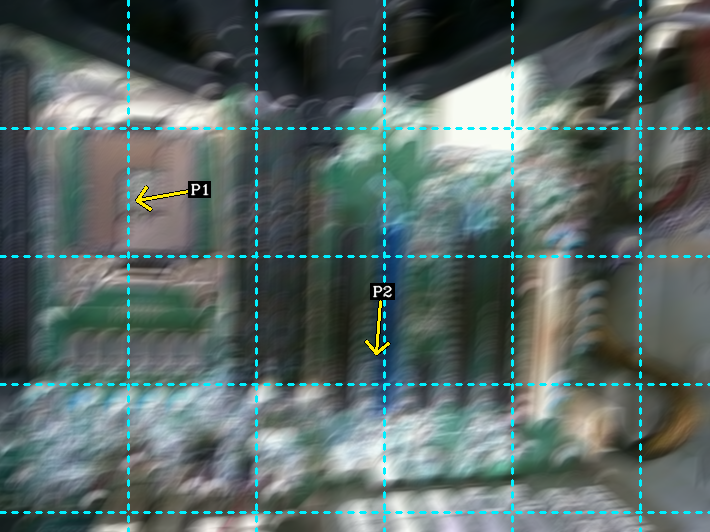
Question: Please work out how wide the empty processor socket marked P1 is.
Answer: around 1.9 inches

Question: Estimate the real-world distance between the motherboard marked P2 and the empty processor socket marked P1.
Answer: around 5.2 inches

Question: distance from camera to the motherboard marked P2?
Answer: around 8.5 inches

